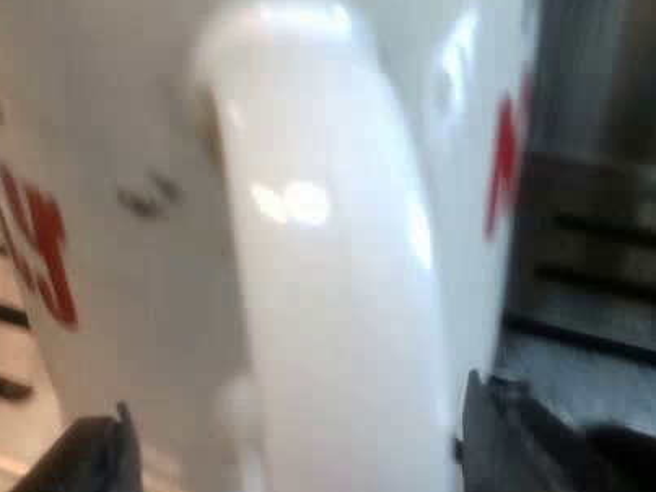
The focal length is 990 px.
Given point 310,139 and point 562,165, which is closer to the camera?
point 310,139

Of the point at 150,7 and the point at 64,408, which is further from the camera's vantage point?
the point at 64,408

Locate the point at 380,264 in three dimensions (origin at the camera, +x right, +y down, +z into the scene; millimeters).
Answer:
(5, 2, 86)

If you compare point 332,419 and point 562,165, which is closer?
point 332,419

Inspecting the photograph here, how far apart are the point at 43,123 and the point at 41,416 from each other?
0.075 meters

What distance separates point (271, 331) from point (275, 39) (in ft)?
0.101

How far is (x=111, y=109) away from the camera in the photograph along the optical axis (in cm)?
11.0

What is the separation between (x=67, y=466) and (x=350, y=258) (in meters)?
0.038

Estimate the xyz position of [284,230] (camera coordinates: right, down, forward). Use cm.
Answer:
(-0.4, -0.1, 8.7)

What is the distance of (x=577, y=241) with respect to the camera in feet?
0.675

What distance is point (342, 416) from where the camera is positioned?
0.086m

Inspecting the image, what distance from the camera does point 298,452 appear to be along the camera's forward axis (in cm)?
8.7

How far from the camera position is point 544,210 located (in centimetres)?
21.2

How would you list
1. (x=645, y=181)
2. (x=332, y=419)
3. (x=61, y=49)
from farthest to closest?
(x=645, y=181)
(x=61, y=49)
(x=332, y=419)

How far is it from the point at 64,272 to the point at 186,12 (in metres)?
0.046

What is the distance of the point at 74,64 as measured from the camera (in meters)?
0.107

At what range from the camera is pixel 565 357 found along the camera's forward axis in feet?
0.597

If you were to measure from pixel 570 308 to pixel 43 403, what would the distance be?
99 millimetres

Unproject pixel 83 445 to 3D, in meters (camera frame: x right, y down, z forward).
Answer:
(-0.026, 0.022, 0.106)

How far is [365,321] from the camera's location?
86 mm

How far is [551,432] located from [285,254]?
0.039m

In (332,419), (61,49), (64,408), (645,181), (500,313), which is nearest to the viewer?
(332,419)

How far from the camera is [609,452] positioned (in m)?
0.170
